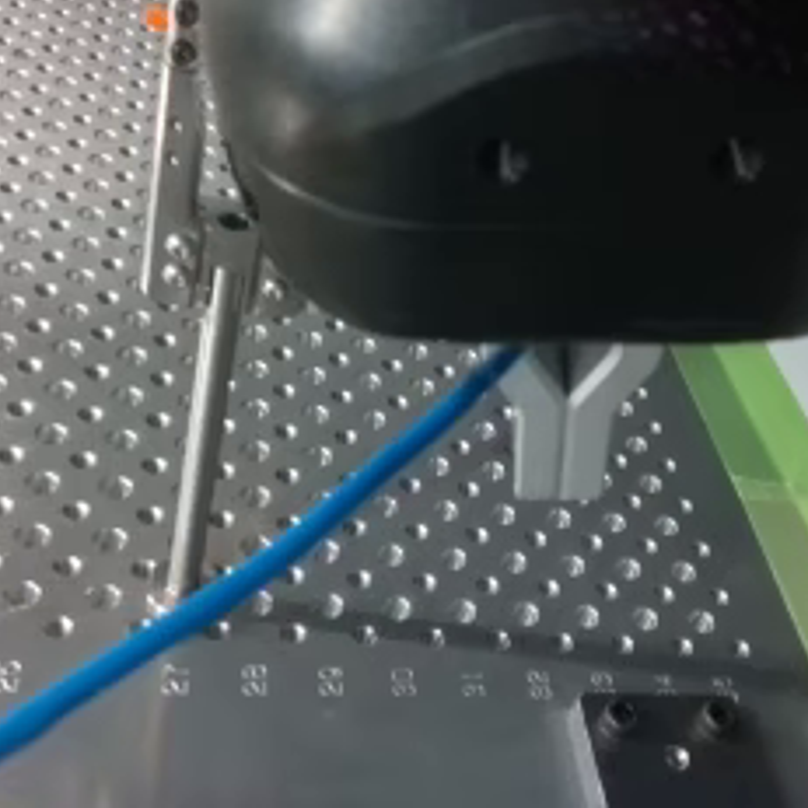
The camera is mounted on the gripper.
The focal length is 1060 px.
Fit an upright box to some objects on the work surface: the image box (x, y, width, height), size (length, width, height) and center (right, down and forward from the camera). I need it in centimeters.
- metal post stand: [164, 266, 81, 336], [0.9, 0.6, 10.8], [-4.9, 1.8, 25.6] cm

